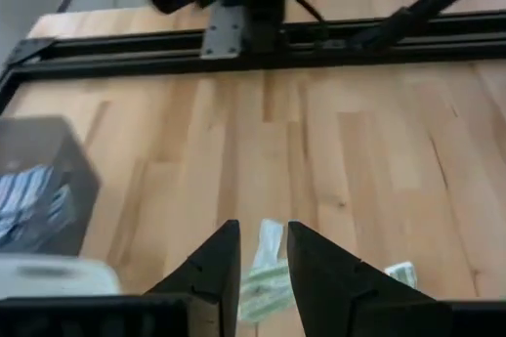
distance from fingertips to the green packet: 18.0cm
